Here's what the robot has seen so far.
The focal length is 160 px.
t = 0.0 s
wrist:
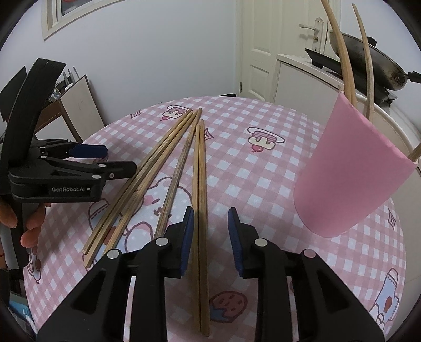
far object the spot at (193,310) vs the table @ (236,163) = table @ (236,163)
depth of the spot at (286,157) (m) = 0.182
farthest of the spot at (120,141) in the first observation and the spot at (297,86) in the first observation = spot at (297,86) in the first observation
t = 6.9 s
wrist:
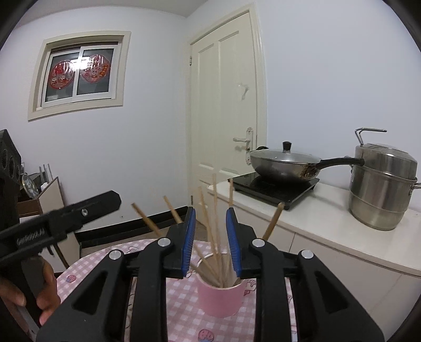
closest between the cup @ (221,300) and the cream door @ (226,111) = cup
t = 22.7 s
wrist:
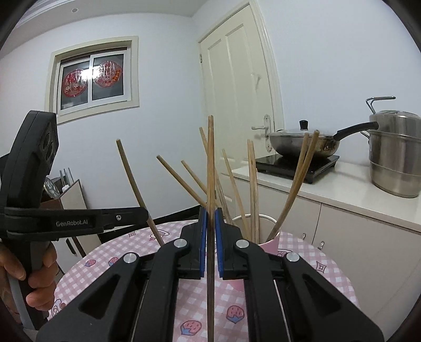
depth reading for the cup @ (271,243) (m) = 0.179
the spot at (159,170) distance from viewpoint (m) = 1.578
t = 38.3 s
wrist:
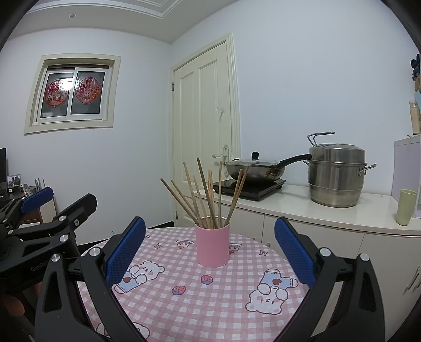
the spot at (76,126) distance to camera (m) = 1.132
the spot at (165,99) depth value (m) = 1.791
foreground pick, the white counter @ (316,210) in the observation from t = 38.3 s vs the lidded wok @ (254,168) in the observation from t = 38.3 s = white counter
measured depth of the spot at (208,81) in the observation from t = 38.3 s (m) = 1.344
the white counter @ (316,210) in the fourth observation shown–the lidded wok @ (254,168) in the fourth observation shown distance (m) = 0.328
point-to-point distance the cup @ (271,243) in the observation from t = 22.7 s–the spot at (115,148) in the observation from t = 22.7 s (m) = 1.527
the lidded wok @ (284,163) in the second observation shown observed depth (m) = 0.501
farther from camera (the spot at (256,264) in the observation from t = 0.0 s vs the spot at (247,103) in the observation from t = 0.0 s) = spot at (247,103) in the observation from t = 0.0 s
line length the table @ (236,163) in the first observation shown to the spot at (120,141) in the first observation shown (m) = 0.174
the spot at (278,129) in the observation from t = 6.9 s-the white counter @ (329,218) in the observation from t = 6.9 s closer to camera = white counter @ (329,218) in the observation from t = 6.9 s
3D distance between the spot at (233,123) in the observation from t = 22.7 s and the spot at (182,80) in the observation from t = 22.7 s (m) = 0.779
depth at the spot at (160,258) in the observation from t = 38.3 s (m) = 0.374
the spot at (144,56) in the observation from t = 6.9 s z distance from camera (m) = 1.249
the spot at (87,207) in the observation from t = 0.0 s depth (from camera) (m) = 0.146
